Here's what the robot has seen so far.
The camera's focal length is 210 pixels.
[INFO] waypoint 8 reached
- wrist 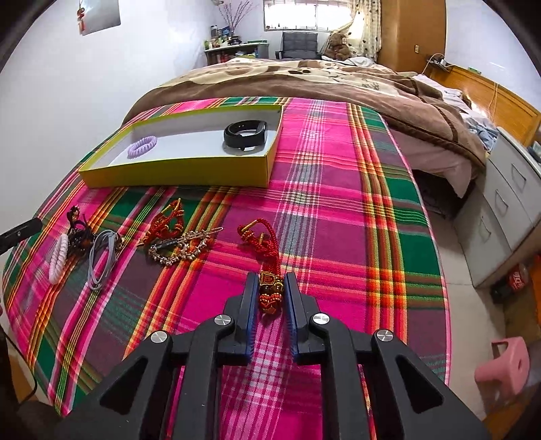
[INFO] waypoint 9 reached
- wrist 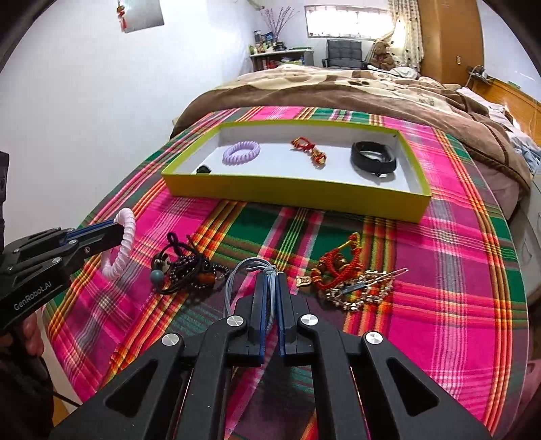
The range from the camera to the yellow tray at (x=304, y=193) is 0.175 metres.
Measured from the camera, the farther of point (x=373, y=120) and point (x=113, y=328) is point (x=373, y=120).
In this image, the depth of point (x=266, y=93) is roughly 0.729 metres.
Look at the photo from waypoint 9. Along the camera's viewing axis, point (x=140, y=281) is 0.158 metres out.
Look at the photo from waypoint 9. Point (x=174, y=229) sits 0.196 metres from the camera.
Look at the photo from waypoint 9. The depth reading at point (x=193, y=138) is 0.365 metres.
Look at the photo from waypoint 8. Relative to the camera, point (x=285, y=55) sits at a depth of 1.921 metres.
